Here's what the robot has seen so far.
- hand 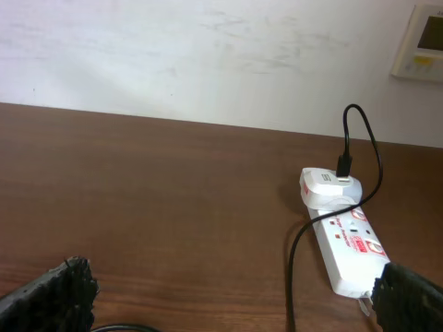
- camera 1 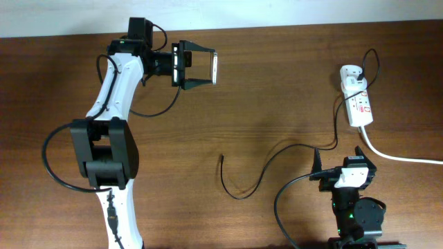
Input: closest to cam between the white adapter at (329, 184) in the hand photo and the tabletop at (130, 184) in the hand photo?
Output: The white adapter, by the look of it.
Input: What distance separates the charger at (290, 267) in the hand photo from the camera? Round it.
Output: 31 cm from the camera.
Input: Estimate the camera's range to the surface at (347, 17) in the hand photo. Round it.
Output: Depth: 51 cm.
